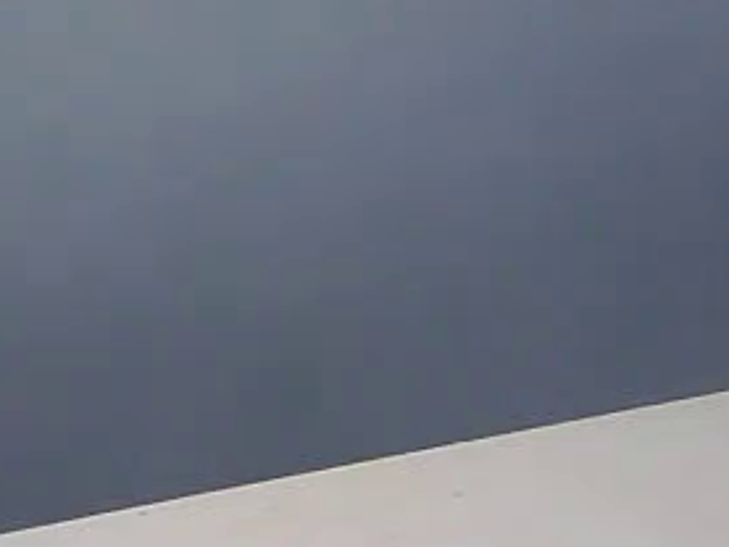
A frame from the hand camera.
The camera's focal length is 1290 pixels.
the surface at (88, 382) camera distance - 91.2 cm
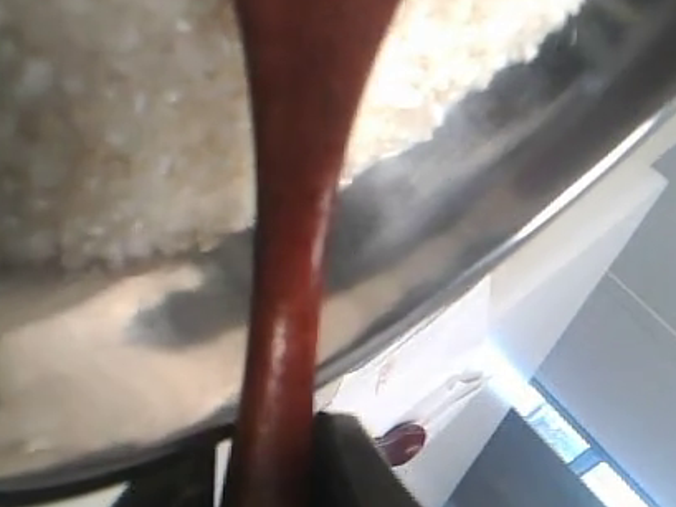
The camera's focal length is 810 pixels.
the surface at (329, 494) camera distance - 9.4 cm
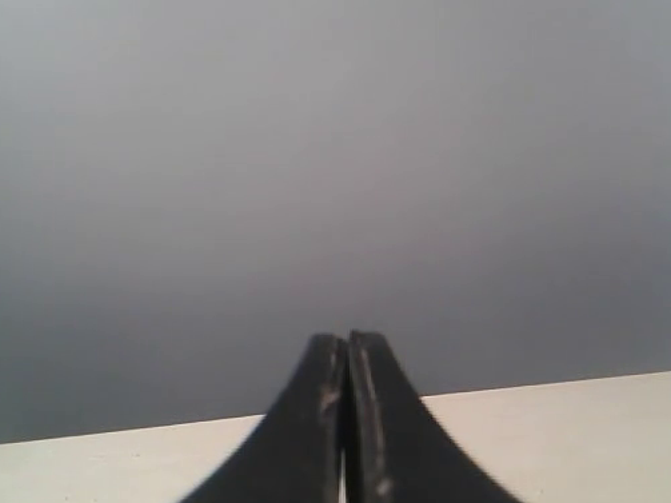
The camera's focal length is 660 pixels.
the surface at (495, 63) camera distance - 85.5 cm
